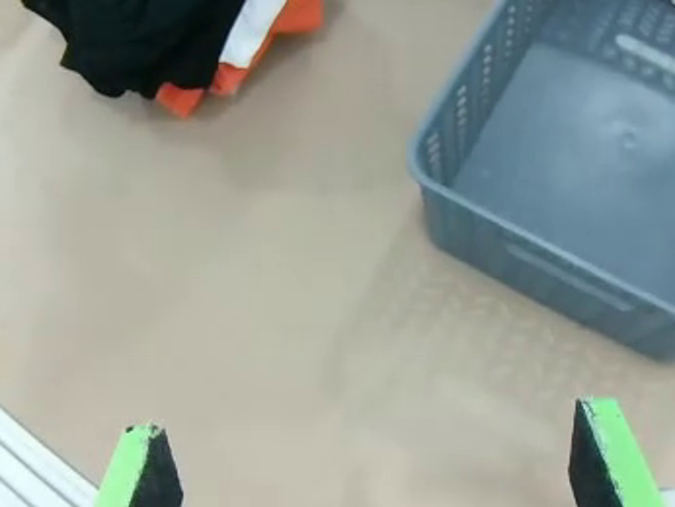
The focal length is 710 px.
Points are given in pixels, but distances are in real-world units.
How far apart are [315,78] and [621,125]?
0.777ft

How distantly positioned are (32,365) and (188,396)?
13.0 cm

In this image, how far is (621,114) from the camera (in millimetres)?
498

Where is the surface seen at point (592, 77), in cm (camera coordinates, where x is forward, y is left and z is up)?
(50.9, -19.3, 13.6)

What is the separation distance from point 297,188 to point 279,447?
18.4 cm

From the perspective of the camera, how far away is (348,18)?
0.55 meters

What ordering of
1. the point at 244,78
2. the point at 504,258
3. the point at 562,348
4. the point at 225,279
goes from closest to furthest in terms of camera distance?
the point at 504,258 → the point at 562,348 → the point at 225,279 → the point at 244,78

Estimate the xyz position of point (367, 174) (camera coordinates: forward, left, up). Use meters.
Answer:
(0.511, -0.021, 0.057)

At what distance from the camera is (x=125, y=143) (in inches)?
21.43

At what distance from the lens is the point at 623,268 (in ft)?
1.52

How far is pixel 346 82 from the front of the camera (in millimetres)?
536

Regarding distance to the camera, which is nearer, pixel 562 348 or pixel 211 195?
pixel 562 348

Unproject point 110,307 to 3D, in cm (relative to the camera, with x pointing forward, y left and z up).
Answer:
(50.5, 16.8, -3.9)

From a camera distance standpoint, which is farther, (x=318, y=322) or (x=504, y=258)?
(x=318, y=322)

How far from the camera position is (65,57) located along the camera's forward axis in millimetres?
493

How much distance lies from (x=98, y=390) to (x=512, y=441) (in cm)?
29.0

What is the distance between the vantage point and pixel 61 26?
1.579ft

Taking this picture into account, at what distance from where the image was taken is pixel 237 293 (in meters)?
0.50

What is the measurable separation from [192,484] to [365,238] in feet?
0.68

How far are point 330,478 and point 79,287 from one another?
0.23 metres

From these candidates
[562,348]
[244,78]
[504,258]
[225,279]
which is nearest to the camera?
[504,258]

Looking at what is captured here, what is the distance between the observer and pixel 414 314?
47.6 centimetres

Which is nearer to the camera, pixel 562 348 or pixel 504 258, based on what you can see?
pixel 504 258
